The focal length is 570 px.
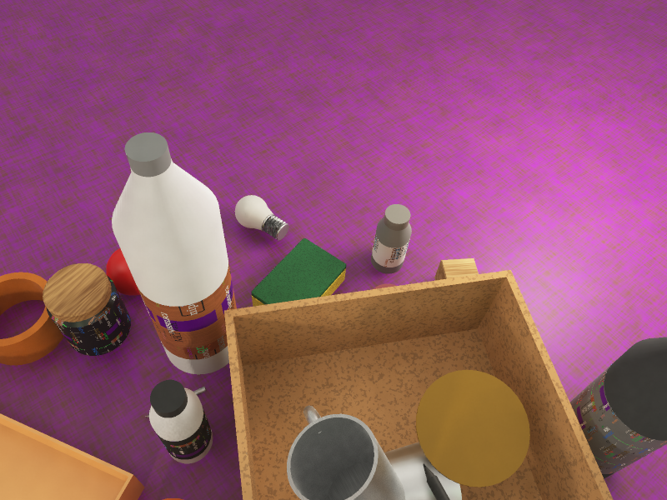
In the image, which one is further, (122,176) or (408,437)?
(122,176)

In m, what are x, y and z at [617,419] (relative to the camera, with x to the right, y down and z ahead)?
(0.241, 0.144, 0.481)

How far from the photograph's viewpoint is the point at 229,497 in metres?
0.565

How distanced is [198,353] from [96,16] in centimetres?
73.4

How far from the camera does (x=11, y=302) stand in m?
0.669

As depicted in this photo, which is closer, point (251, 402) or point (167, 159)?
point (167, 159)

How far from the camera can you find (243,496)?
45.5 cm

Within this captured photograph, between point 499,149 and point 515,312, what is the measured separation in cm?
37.2

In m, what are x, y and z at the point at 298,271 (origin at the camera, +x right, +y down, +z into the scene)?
(-0.042, 0.026, 0.684)

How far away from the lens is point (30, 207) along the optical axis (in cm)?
76.0

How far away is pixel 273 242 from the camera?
2.457ft

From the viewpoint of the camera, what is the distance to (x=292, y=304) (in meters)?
0.560

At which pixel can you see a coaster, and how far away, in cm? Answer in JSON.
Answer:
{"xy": [473, 428], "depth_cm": 52.5}

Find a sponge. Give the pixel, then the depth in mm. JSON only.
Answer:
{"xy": [301, 276], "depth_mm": 680}

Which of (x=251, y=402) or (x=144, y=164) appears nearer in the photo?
(x=144, y=164)

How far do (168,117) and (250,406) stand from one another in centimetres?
48.4

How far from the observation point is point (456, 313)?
64.2 cm

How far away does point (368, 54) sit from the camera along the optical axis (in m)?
0.995

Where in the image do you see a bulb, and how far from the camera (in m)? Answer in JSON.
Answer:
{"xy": [259, 217], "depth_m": 0.729}

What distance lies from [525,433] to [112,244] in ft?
1.771

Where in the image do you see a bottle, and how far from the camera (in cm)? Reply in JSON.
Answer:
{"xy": [180, 422], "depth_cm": 50.3}
